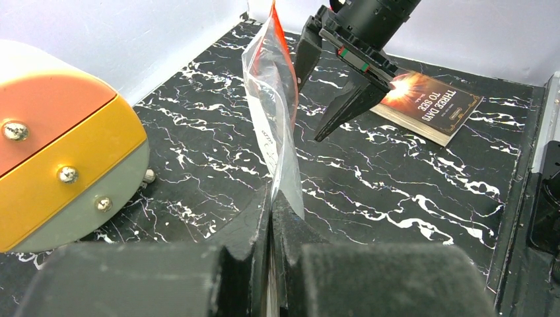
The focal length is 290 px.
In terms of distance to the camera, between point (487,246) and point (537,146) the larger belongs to point (537,146).
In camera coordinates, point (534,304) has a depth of 32.1 centimeters.
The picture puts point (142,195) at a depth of 48.2 centimeters.
